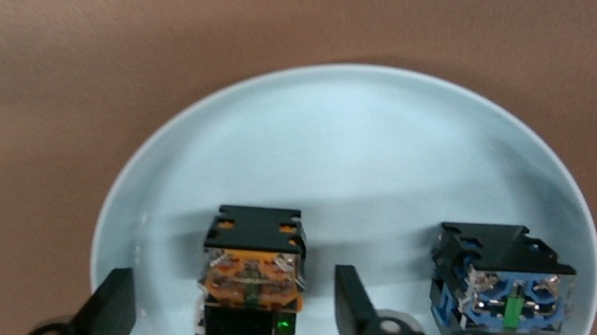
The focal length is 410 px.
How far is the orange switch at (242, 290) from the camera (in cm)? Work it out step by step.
True size ≈ 3.4 cm
Endpoints: (200, 287), (302, 296)
Size in pixels = √((302 - 200)² + (296 - 287)²) = 102 px
Depth = focal length × true size / size in pixels = 410 × 3.4 / 102 = 13.7 cm
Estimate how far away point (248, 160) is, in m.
0.15
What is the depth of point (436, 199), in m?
0.15
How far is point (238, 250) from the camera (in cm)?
13.5
